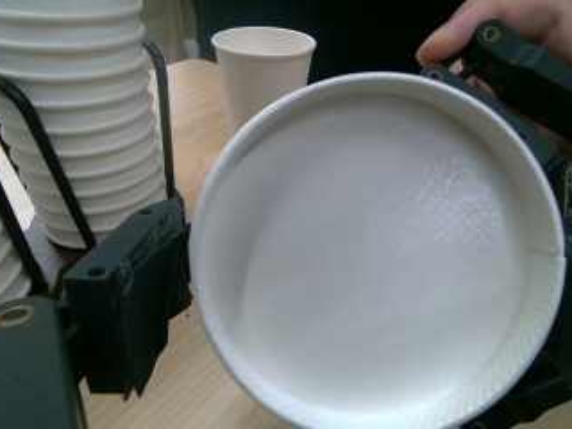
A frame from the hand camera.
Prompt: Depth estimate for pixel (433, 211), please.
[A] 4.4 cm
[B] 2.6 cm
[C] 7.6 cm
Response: C

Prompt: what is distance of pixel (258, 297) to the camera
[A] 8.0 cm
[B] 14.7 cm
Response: A

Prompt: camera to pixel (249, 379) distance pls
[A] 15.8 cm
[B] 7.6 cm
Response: B

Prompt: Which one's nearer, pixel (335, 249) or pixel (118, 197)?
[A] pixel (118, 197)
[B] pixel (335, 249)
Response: B

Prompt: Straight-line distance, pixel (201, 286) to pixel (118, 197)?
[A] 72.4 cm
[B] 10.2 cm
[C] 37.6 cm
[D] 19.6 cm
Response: D

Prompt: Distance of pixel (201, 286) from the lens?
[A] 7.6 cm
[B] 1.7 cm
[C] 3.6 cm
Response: A

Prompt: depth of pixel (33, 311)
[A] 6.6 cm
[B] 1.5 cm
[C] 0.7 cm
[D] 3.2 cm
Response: A

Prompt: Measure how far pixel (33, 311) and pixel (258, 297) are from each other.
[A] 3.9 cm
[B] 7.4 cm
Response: A

